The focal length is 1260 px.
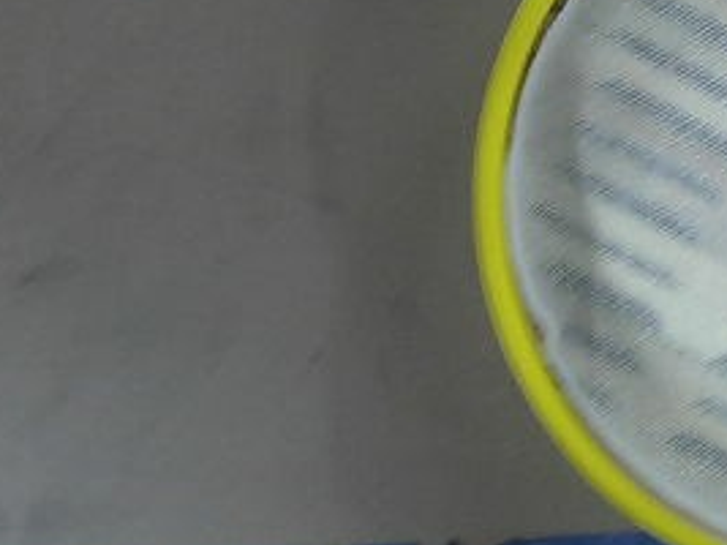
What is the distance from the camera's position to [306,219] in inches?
15.99

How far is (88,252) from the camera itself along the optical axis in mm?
415

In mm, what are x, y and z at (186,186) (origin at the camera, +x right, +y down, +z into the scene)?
(-55, -27, 410)

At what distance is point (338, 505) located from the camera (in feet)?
1.347

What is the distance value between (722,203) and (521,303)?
0.262 feet

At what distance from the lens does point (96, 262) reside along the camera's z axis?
0.415 metres

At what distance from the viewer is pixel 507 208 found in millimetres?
373

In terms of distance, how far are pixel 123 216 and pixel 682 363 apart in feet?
0.598

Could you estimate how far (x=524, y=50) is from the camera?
0.345 meters

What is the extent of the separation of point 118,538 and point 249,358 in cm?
7.2

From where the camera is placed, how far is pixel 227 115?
40.7 cm

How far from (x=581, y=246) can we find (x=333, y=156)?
8.3 cm

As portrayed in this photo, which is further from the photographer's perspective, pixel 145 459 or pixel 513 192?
pixel 145 459

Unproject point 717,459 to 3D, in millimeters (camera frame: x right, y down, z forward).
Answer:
(113, 60, 392)

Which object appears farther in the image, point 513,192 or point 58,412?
point 58,412

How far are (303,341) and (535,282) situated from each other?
7.6 centimetres

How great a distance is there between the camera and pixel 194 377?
414 mm

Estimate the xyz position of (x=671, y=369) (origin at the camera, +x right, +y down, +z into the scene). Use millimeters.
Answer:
(97, 31, 391)

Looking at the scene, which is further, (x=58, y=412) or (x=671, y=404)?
(x=58, y=412)

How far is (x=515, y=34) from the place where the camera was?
1.127 feet

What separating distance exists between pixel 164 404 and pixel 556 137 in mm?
151
